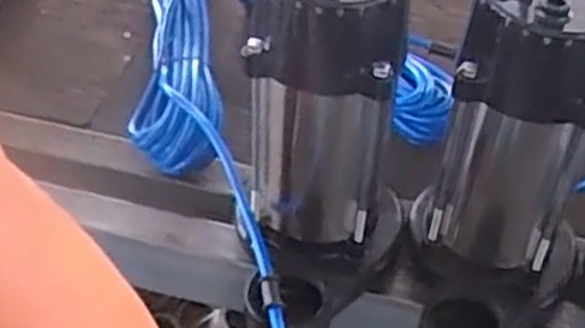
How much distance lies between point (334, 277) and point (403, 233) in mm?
60

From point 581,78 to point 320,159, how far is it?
6.53 inches

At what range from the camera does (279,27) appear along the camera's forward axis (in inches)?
18.87

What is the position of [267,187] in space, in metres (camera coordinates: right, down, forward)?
(-0.016, 0.016, 0.576)

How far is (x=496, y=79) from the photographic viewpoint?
1.561ft

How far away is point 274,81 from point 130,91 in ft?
0.955

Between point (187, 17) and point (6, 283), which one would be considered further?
point (187, 17)

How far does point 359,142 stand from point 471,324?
145 mm

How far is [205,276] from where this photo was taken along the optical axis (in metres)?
0.626

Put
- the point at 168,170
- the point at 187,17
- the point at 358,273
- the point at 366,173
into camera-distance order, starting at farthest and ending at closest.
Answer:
the point at 187,17, the point at 168,170, the point at 358,273, the point at 366,173

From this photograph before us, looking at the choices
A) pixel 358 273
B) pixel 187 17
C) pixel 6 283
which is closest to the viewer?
pixel 6 283

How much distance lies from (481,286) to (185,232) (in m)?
0.216

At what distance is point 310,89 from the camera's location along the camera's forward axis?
48.6 centimetres

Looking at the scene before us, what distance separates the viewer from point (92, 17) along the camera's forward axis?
82.6 centimetres

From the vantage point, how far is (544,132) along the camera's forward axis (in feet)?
1.725

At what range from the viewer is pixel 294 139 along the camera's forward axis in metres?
0.529

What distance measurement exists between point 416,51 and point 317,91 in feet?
0.837

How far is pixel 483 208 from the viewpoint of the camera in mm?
594

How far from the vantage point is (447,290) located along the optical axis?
0.597 metres

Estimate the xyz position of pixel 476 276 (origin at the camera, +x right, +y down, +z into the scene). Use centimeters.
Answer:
(12.7, 7.7, 58.3)

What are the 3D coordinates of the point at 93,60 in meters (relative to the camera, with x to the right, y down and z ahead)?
(-0.179, -0.094, 0.784)

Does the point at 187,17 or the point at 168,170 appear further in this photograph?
the point at 187,17
